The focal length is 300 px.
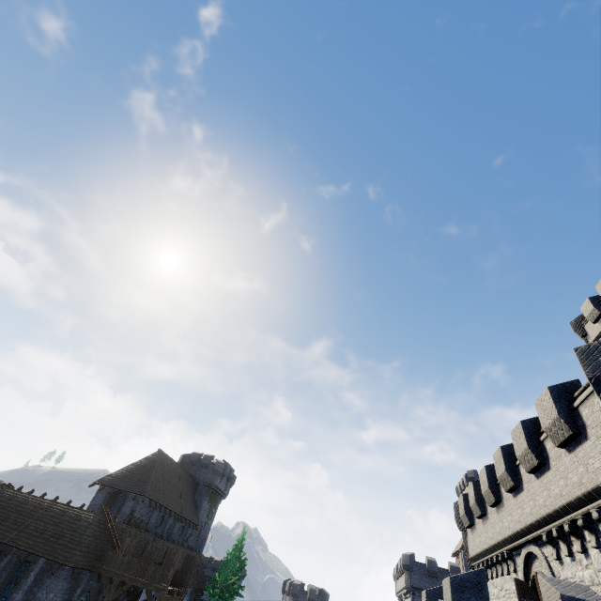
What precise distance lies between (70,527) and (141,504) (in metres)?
9.29

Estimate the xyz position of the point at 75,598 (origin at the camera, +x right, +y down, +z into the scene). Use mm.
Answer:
(-16477, 21844, 22016)

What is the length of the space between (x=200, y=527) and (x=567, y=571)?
47.2m

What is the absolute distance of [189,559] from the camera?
25.1 meters

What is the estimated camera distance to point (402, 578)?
48.0 meters

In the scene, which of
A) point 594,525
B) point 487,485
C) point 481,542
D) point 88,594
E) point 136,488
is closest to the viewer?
point 594,525

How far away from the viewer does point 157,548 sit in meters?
23.3

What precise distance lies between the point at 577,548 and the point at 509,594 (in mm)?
8575

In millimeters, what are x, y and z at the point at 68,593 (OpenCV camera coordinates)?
(-16931, 21309, 21891)

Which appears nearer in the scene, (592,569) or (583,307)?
(592,569)

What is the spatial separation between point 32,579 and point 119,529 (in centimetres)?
704

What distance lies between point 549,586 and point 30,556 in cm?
3244

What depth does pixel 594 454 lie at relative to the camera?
32.0ft

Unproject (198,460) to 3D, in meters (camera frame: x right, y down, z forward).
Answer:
(-16.56, 26.02, 48.84)

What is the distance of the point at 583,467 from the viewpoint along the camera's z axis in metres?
10.3

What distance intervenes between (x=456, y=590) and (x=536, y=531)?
5.65 meters

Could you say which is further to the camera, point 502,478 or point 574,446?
point 502,478

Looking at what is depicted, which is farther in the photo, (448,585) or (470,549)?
(470,549)

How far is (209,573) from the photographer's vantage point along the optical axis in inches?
2394

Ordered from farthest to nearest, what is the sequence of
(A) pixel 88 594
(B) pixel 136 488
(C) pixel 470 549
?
(B) pixel 136 488, (A) pixel 88 594, (C) pixel 470 549

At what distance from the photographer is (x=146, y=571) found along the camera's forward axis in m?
22.4

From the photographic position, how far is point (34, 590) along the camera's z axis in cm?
2109

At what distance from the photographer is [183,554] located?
1469 inches
